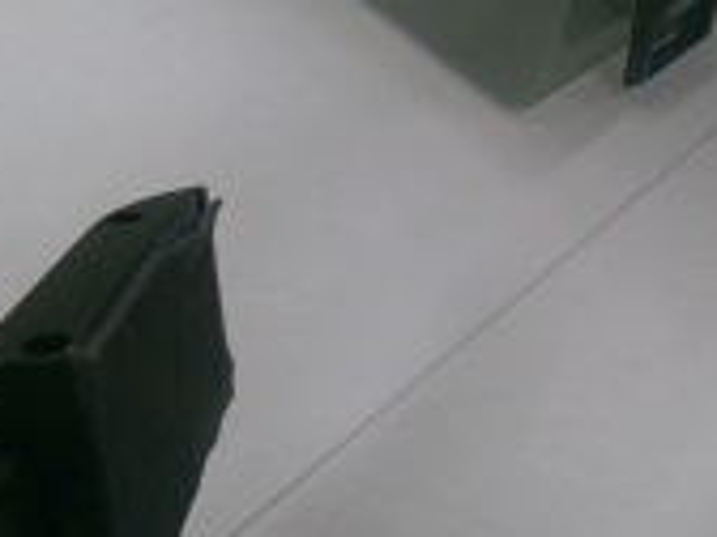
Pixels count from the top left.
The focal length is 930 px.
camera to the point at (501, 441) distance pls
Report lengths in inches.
5.9 inches

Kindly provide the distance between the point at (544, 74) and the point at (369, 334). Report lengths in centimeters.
6.7 centimeters

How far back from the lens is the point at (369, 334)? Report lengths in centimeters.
16.1 centimeters

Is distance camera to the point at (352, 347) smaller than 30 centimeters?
yes

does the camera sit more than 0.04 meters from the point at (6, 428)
yes

